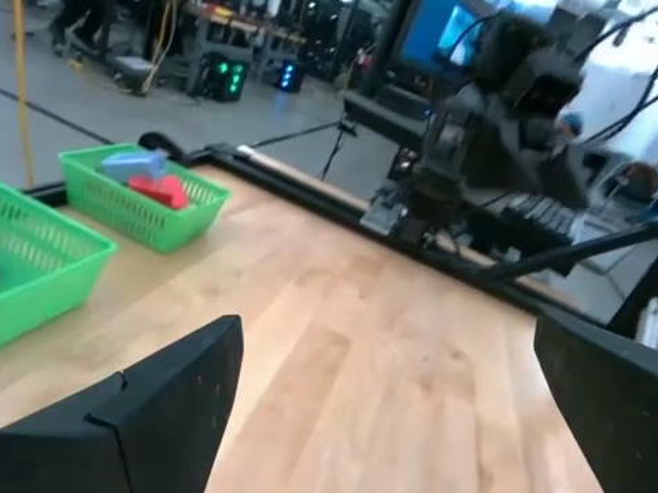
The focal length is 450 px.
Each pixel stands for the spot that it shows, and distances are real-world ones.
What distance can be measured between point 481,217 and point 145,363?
0.908 metres

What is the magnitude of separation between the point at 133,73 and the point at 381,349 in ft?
14.075

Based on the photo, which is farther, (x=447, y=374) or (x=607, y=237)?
(x=607, y=237)

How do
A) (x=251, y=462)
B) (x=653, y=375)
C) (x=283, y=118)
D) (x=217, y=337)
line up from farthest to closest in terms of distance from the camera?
(x=283, y=118), (x=251, y=462), (x=217, y=337), (x=653, y=375)

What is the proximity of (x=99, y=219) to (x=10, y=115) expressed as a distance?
2.775m

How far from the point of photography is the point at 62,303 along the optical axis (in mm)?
340

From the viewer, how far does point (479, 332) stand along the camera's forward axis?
567 millimetres

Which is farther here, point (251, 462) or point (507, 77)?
point (507, 77)

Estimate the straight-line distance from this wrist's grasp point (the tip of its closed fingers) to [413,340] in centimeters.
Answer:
40.4

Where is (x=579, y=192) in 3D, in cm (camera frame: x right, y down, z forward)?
(21.1, -4.6, 36.4)

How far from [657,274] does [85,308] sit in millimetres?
716

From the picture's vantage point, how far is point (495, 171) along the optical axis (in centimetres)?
37.8

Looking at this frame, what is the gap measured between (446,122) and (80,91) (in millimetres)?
3850

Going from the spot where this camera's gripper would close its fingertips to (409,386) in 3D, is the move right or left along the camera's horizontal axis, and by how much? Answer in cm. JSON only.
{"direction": "right", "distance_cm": 6.3}

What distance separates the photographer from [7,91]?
287.3 centimetres

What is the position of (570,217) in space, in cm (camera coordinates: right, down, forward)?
(55.8, -6.8, 99.7)

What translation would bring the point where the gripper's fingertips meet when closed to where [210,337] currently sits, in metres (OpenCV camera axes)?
(-0.039, -0.001, -0.017)

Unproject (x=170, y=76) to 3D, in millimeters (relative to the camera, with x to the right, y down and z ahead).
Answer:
(-1613, -1743, 4601)

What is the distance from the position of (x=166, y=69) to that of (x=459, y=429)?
4923 mm

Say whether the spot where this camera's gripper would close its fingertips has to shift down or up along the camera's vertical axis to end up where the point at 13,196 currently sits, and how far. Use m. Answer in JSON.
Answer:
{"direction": "up", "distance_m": 0.061}

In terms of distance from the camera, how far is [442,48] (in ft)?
3.416

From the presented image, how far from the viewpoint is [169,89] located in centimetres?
447.6

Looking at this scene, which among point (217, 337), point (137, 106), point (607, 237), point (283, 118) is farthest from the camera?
point (283, 118)

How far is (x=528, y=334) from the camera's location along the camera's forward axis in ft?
2.012

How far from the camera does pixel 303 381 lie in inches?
14.96

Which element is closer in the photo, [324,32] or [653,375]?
[653,375]

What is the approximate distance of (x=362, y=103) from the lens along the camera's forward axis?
3.788 ft
